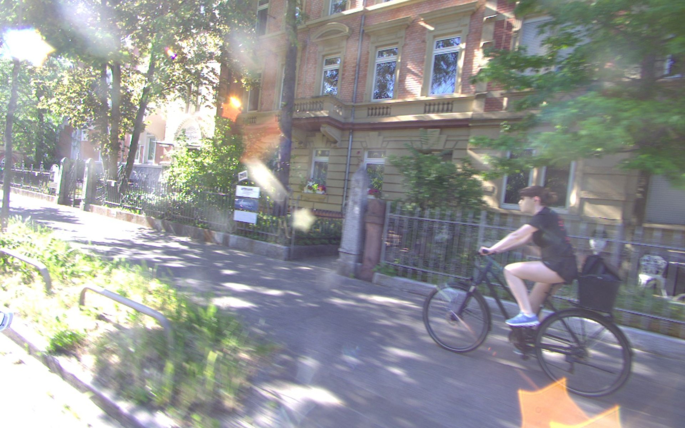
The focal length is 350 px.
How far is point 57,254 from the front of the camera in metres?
5.54

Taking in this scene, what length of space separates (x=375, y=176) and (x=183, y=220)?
737 centimetres

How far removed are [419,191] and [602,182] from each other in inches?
244

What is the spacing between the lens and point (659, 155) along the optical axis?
505 cm

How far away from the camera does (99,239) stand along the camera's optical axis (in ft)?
26.8

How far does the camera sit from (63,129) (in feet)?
101

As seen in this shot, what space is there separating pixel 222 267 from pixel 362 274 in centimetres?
255

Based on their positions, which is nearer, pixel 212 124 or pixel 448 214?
pixel 448 214

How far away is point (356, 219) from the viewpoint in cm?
648

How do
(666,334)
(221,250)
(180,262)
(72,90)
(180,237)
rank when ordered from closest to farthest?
(666,334), (180,262), (221,250), (180,237), (72,90)

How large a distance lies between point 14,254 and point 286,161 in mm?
6802

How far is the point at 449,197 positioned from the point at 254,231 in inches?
173

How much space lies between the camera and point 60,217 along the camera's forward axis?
11.5 meters

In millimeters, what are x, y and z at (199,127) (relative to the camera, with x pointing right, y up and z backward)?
(-7225, 4613, -17560)

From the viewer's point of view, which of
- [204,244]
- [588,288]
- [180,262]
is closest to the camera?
[588,288]

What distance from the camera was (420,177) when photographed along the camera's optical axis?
20.0 ft

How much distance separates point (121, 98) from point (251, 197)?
6.88 metres

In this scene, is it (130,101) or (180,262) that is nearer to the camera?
(180,262)

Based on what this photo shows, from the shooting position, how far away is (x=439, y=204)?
7.19m

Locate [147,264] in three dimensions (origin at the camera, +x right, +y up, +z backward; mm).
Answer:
(-3419, -685, -6136)

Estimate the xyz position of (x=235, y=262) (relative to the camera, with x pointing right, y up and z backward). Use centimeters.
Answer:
(-214, -74, -694)

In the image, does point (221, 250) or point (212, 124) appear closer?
point (221, 250)

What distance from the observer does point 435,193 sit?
20.4 feet
